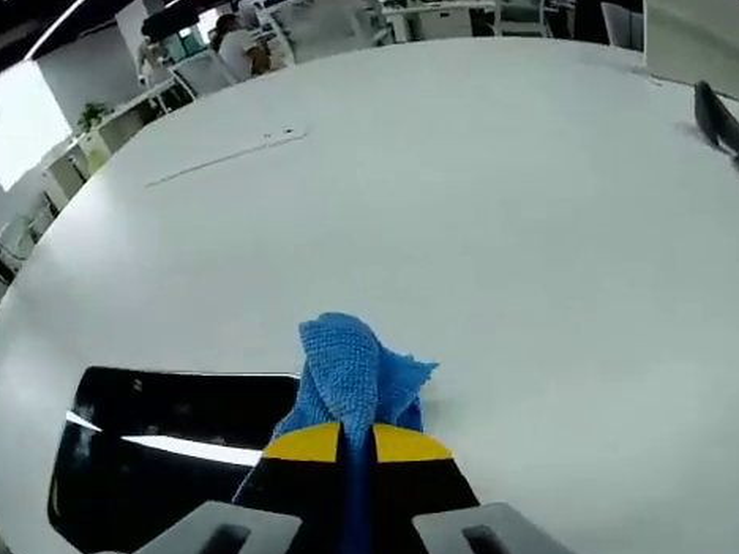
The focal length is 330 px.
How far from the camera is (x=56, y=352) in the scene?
23.8 centimetres

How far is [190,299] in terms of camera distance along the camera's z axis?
0.810ft

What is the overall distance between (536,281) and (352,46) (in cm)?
168.3

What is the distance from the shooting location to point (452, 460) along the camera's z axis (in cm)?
8.3

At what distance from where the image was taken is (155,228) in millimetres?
347

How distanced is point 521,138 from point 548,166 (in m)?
0.063

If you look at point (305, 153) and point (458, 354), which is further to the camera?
point (305, 153)

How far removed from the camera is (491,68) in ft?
1.674

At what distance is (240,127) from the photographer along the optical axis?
0.527 m

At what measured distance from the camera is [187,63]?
1.514 meters

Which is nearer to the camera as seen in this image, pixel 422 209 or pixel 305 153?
pixel 422 209

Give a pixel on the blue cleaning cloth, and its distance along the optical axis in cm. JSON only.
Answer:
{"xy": [352, 366], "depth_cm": 11.2}

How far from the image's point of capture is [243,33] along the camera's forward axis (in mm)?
1619

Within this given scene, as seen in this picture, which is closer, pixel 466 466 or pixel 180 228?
pixel 466 466

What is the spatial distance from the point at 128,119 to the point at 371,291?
4301mm

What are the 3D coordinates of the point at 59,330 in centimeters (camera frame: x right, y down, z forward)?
(-36.6, 6.6, 26.2)

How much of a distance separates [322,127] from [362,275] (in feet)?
0.974

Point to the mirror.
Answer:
(177,452)

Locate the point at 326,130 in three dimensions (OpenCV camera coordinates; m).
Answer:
(-0.056, -0.200, 0.418)
